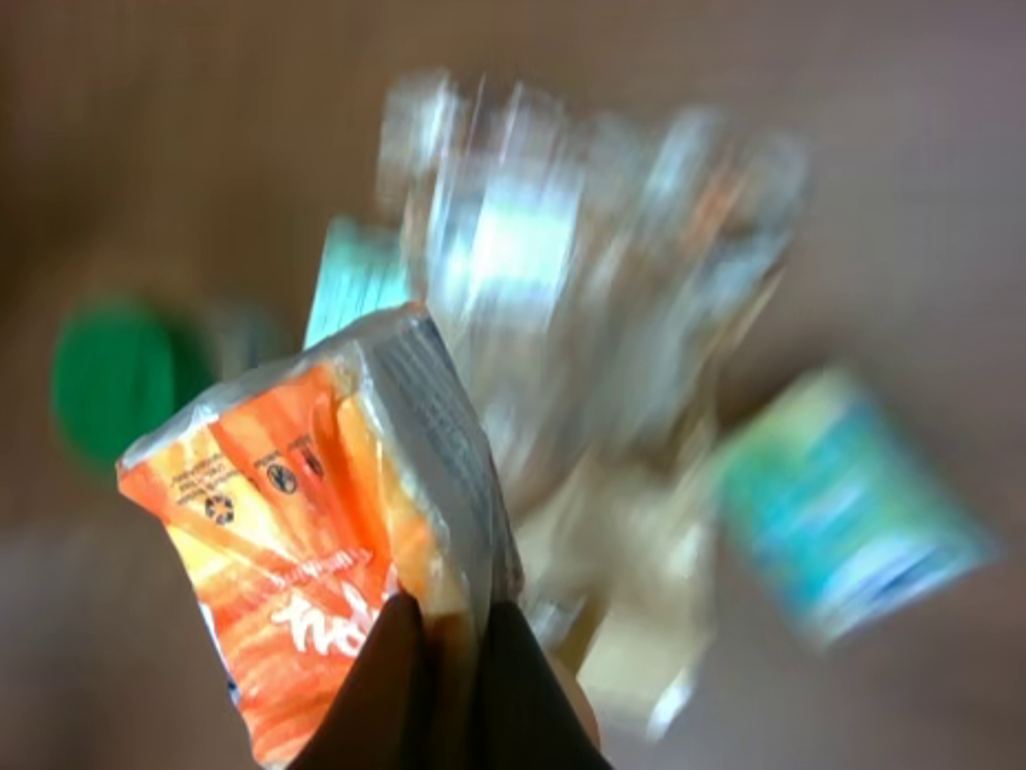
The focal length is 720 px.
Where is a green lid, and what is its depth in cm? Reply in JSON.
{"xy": [133, 369], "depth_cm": 26.9}
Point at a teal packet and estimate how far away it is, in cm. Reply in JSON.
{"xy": [846, 521], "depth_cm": 23.2}
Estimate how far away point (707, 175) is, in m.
0.265
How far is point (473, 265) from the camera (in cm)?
25.0
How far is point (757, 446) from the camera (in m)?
0.245
